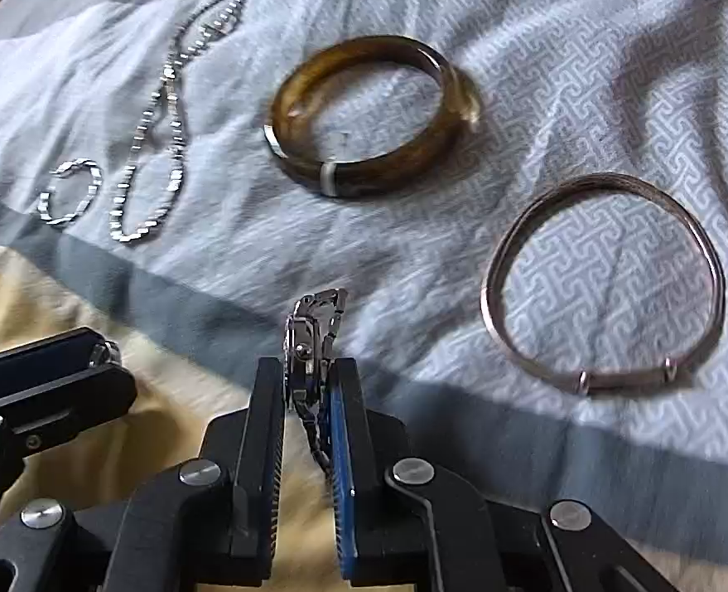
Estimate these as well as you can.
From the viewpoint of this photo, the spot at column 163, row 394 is 153 millimeters away.
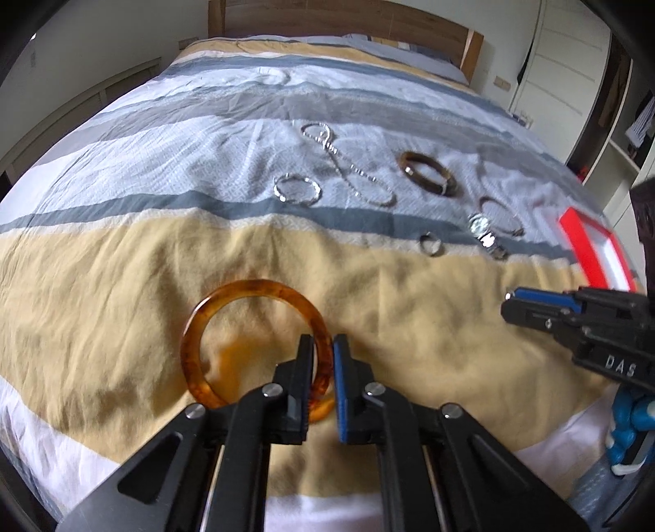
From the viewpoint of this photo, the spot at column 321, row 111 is 319 millimeters away.
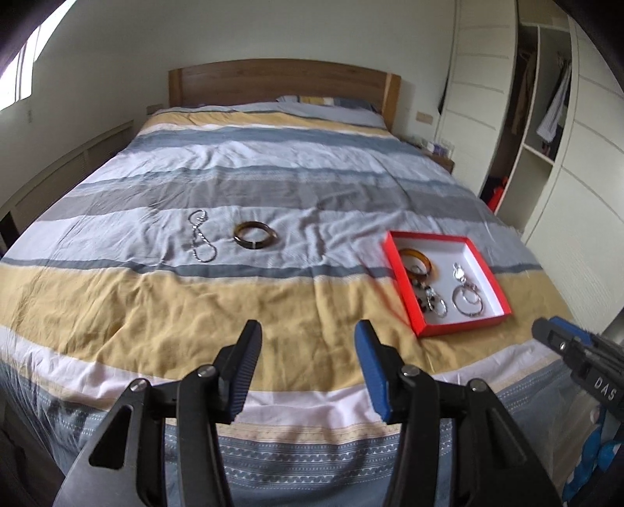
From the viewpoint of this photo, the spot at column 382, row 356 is 86 millimeters away.
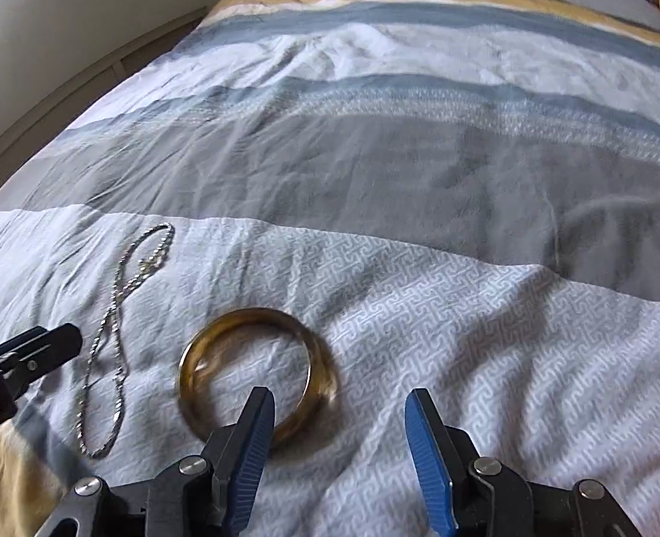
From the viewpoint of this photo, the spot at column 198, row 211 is 259 millimeters away.
